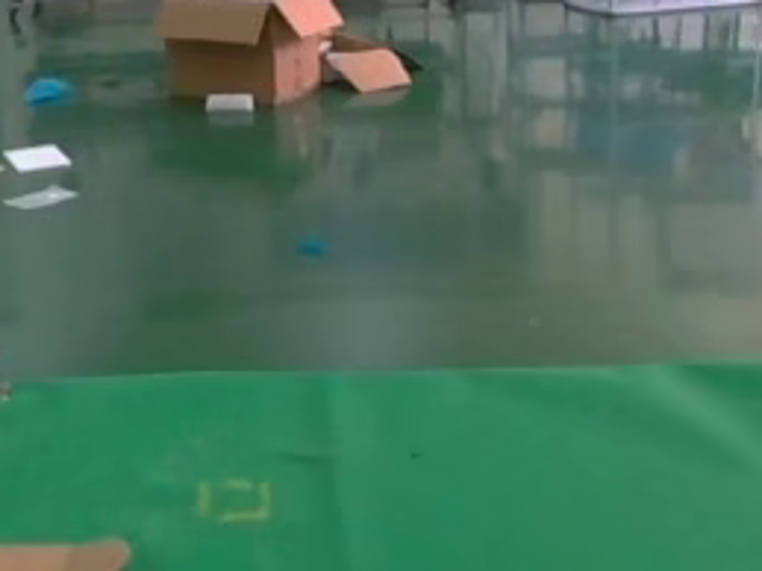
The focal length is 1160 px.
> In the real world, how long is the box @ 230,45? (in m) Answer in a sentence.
I'd put the box @ 230,45 at 0.56m.
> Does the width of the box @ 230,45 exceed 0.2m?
Yep
